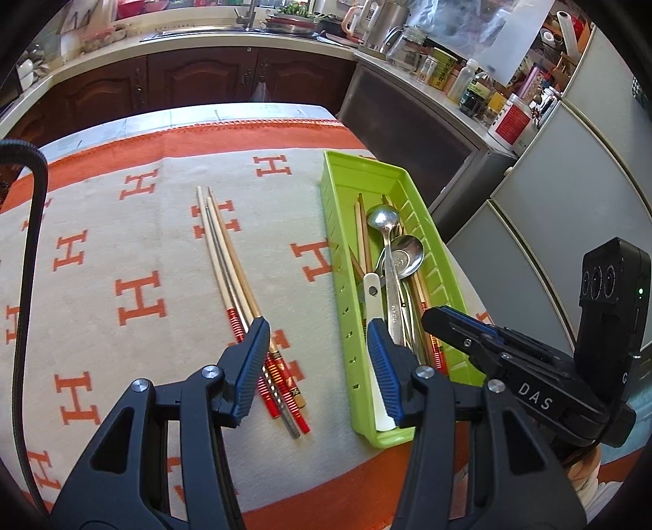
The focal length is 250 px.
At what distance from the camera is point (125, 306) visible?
0.160m

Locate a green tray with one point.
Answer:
[326, 195]

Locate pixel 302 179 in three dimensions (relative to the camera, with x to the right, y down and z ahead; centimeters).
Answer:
(-2.1, -9.7, 31.1)

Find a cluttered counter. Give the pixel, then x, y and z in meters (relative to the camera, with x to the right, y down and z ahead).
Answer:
(468, 85), at (0.502, -0.573, 0.585)

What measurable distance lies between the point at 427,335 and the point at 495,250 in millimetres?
453

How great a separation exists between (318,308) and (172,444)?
0.549 ft

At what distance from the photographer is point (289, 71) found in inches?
27.98

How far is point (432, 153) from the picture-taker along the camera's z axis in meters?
0.610

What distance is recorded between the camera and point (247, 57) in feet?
1.970

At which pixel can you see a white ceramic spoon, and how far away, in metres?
[372, 293], 0.189 metres

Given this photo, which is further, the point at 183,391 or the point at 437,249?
the point at 437,249

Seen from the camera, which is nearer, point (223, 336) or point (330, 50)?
point (223, 336)

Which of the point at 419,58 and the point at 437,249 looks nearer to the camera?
the point at 437,249

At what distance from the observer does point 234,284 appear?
0.200m

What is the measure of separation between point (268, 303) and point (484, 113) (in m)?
0.850

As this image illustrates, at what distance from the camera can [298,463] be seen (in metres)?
0.134

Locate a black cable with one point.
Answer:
[28, 252]

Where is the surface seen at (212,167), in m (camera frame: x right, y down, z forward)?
(-0.133, -0.110, 0.280)

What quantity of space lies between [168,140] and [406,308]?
38.0cm

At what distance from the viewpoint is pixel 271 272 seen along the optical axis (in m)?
0.222

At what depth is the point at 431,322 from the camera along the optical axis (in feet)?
0.505
